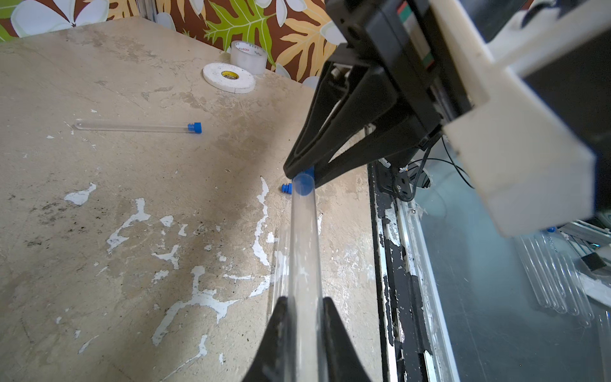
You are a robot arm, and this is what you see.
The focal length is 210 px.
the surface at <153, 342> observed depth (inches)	7.4
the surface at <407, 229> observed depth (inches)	14.8
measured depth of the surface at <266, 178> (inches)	14.0
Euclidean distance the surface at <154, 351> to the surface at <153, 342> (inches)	0.3
